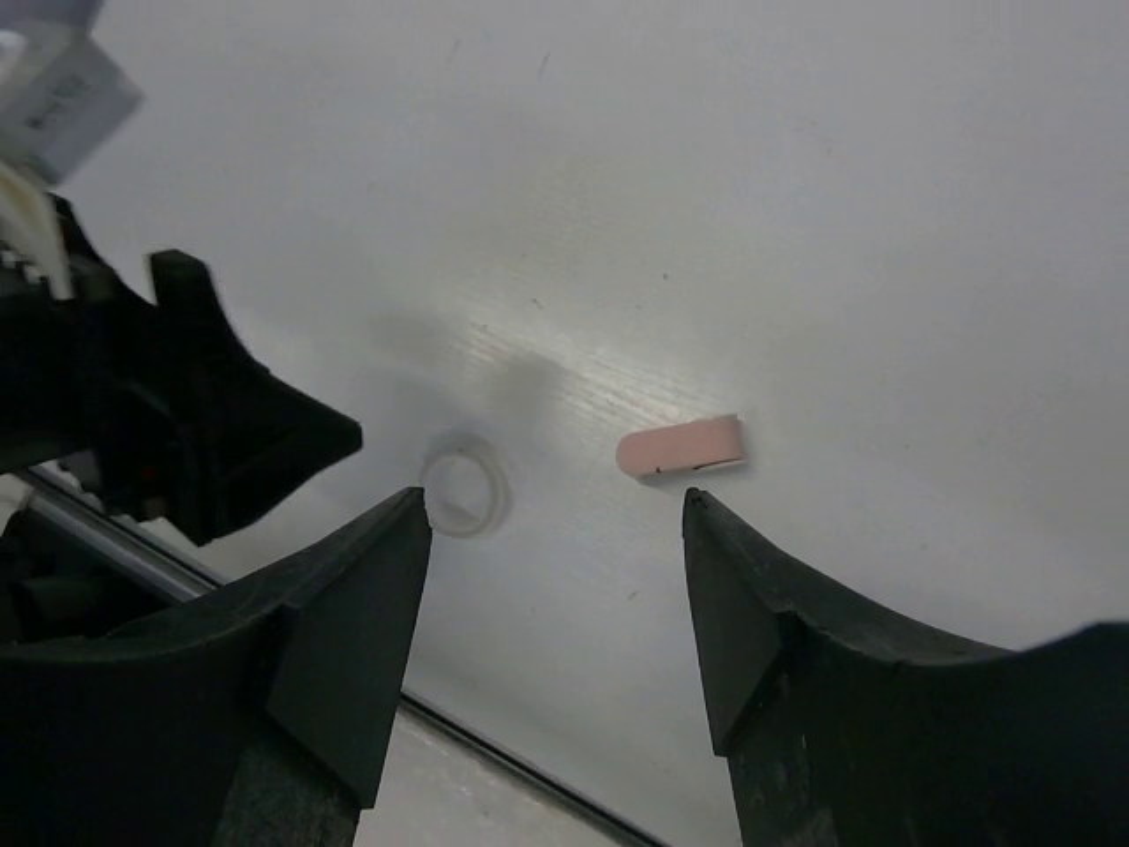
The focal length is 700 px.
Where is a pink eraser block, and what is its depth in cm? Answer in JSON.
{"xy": [708, 442], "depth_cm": 34.8}
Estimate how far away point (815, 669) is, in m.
0.064
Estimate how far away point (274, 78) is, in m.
0.483
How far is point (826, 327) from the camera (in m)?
0.372
